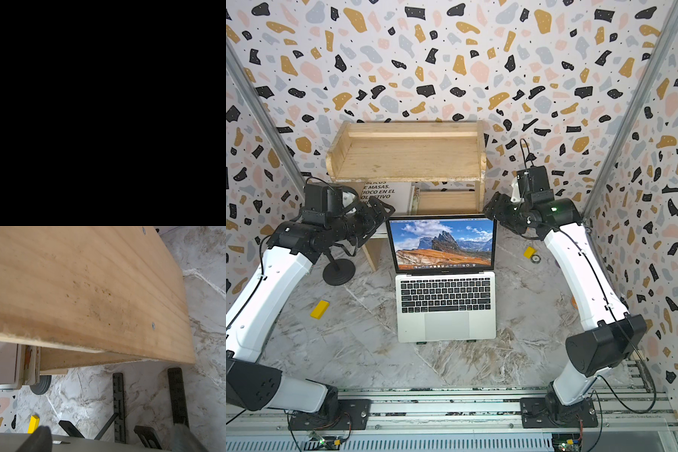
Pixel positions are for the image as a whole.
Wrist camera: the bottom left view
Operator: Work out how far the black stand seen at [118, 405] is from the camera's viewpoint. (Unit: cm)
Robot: It's about 47.1 cm away.
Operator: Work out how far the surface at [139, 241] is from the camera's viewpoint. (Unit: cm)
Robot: It's about 23.0 cm away.
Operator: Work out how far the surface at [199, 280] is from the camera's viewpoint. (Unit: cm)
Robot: It's about 40.2 cm away.
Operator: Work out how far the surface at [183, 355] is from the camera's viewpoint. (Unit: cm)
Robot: It's about 31.9 cm away.
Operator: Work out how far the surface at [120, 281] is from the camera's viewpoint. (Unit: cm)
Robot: It's about 17.6 cm away.
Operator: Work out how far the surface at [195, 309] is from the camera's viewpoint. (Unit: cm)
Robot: It's about 40.0 cm away.
